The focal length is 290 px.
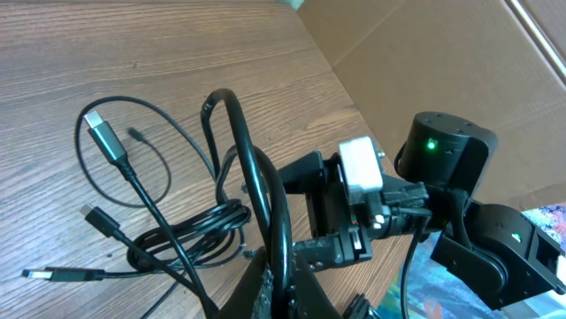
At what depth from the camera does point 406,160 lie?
10.84 inches

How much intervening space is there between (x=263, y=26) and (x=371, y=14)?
29.0 centimetres

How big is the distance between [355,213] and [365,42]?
0.696 metres

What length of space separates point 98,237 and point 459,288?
1.027 m

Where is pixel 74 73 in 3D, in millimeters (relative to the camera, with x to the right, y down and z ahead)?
(-329, -135, 447)

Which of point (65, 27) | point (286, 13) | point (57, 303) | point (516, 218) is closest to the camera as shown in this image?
point (516, 218)

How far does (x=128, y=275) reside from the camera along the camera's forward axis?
371 mm

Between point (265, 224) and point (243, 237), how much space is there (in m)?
0.438

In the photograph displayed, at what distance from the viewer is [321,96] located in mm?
803

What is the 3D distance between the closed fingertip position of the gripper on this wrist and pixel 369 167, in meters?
0.125

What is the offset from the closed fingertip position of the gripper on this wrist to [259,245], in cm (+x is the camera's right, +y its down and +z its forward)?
(-4.3, 12.0, 42.6)

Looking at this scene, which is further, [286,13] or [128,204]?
[286,13]

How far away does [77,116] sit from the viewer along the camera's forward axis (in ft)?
1.400

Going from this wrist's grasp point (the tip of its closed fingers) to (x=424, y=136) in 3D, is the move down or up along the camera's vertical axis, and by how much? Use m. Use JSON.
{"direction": "up", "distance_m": 0.054}

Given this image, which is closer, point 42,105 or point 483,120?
point 42,105

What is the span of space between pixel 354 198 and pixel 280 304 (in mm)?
139

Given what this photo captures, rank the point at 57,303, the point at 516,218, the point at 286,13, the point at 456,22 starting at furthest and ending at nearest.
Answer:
the point at 286,13, the point at 456,22, the point at 57,303, the point at 516,218

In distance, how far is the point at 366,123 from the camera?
88.6 cm

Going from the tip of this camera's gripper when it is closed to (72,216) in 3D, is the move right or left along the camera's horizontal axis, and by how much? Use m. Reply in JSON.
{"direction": "left", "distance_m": 0.280}

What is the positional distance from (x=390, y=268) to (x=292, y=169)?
1.857 ft

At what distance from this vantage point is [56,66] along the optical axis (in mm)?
436

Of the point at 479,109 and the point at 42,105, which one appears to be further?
the point at 479,109

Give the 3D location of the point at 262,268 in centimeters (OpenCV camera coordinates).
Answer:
(-0.6, 2.9, 7.6)

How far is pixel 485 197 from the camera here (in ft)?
2.450

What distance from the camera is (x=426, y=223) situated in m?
0.270

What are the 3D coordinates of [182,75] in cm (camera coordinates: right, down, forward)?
(-19.9, -16.4, 56.2)

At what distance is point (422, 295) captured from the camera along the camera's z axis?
3.385 feet
